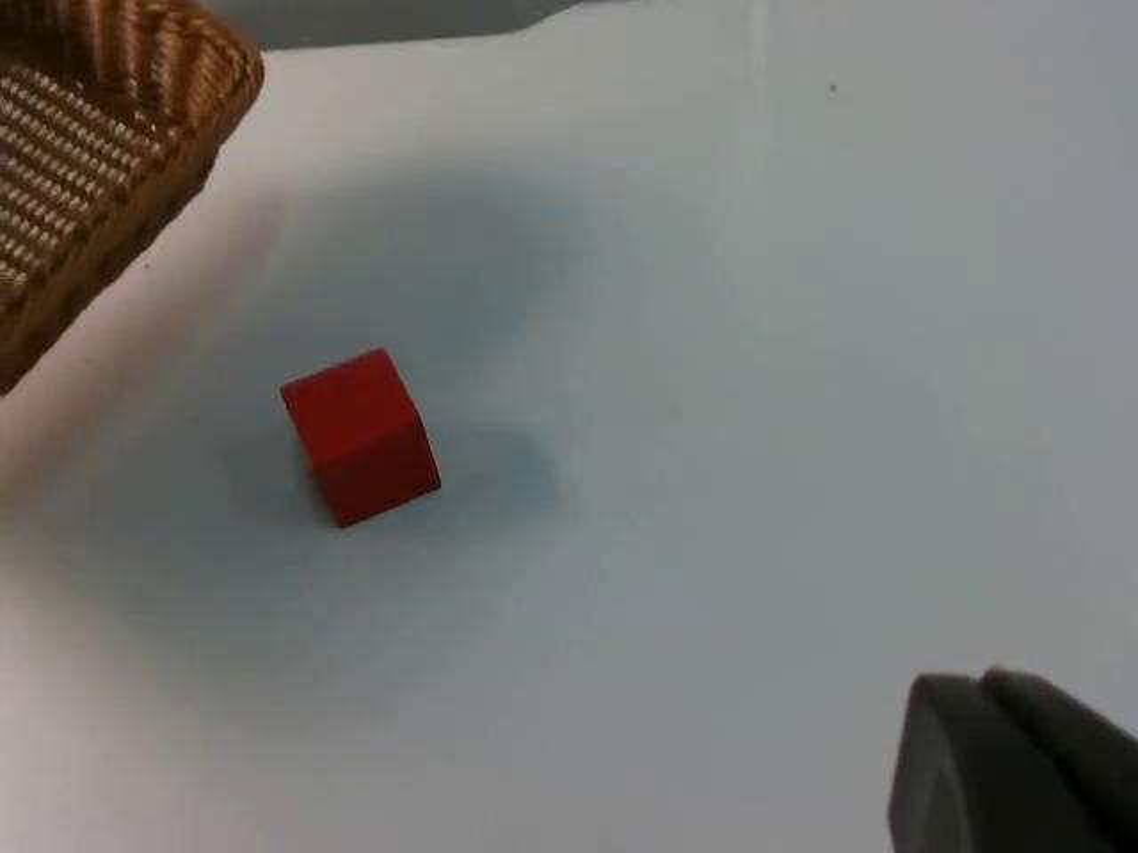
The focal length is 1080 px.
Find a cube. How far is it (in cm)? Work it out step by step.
Pixel: (361, 438)
Endpoints: (334, 365), (390, 509)
Size in pixels = √((390 - 334)² + (509 - 365)²) = 155 px
True size ≈ 6.8 cm
Distance = focal length · true size / size in pixels = 1080 · 6.8 / 155 = 47.4 cm
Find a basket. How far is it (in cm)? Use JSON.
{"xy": [109, 144], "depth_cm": 51.6}
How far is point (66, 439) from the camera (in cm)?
53.2
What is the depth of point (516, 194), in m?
0.616
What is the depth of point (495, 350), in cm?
54.3
